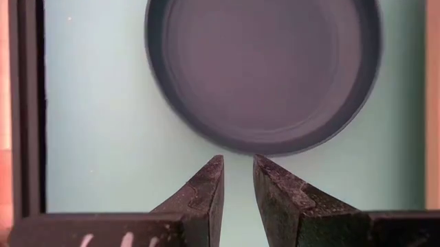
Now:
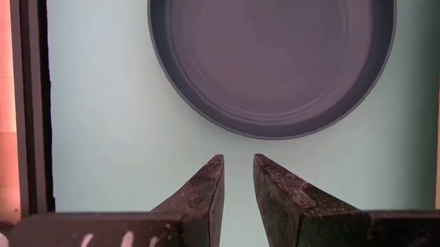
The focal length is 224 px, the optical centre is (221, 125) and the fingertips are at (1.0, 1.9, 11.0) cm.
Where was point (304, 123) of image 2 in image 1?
[294, 141]
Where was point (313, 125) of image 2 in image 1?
[303, 143]
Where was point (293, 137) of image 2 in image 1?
[284, 154]
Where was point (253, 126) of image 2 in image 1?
[244, 143]
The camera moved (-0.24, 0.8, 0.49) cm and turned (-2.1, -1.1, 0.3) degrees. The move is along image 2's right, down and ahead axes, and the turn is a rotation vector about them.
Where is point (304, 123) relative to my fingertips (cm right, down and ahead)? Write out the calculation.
In image 1: (294, 141)
Lens distortion: small
With the camera's turn undone = (294, 141) rotated by (2.1, 1.1, -0.3) degrees = (299, 132)
Disparity in y = 132 - 123 = 9 px, too small to triangulate
Depth ≈ 19.1 cm
Right of the camera = (x - centre x) * depth / focal length = (304 - 221) * 19.1 / 224 = 7.1 cm
Down from the camera = (y - centre y) * depth / focal length = (123 - 125) * 19.1 / 224 = -0.2 cm
From the fingertips = (right, down, depth) - fingertips = (7.1, -0.2, 19.1) - (1.0, 1.9, 11.0) = (6.1, -2.1, 8.1) cm
Between the fingers? no
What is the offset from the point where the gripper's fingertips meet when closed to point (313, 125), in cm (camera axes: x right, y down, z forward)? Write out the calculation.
In image 1: (303, 143)
Lens distortion: small
With the camera's turn undone = (303, 143) rotated by (2.1, 1.1, -0.3) degrees = (308, 134)
Disparity in y = 134 - 125 = 9 px, too small to triangulate
Depth ≈ 18.9 cm
Right of the camera = (x - centre x) * depth / focal length = (313 - 221) * 18.9 / 224 = 7.8 cm
Down from the camera = (y - centre y) * depth / focal length = (125 - 125) * 18.9 / 224 = 0.0 cm
From the fingertips = (right, down, depth) - fingertips = (7.8, 0.0, 18.9) - (1.0, 1.9, 11.0) = (6.8, -1.9, 7.9) cm
Between the fingers? no
